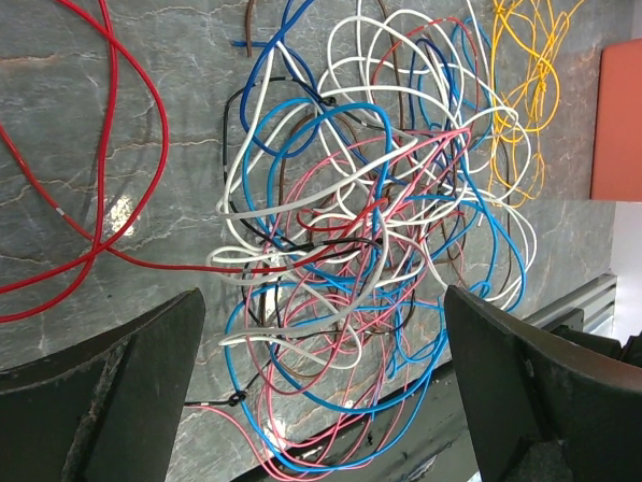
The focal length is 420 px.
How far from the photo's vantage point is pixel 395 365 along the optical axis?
0.822 feet

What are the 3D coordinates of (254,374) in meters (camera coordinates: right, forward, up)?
(-0.032, 0.204, -0.065)

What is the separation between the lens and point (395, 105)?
0.255 meters

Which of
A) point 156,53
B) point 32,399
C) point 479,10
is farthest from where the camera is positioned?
point 479,10

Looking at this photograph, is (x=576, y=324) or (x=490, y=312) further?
(x=576, y=324)

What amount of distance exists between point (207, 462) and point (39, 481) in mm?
139

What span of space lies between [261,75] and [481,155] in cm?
21.0

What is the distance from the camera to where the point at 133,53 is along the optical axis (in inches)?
6.05

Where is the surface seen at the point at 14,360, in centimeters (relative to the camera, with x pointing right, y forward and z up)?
(-10.0, 13.7, -3.9)

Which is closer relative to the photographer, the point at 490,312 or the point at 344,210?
the point at 490,312

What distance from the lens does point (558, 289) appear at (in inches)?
19.69

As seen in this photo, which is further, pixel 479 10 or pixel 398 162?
pixel 479 10

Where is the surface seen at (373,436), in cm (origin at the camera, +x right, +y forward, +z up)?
(3.5, 27.3, -12.8)

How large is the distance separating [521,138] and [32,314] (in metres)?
0.371

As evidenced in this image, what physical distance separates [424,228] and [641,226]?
0.579 metres

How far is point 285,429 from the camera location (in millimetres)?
222

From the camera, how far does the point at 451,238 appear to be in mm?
290

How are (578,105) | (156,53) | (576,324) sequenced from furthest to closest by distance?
1. (576,324)
2. (578,105)
3. (156,53)

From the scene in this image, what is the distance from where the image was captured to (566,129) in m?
0.461

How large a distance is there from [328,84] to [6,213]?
0.496 feet

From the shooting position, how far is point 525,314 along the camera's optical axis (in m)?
0.435

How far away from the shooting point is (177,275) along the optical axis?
0.568 ft

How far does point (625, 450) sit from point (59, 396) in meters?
0.088
